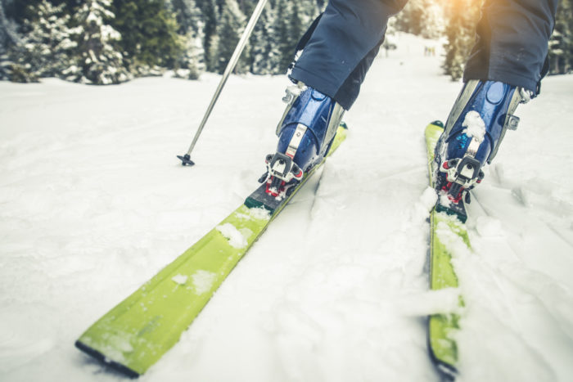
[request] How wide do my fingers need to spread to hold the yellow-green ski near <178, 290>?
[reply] around 10 cm
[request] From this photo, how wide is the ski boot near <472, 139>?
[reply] around 14 cm
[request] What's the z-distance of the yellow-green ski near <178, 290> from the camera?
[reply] around 57 cm
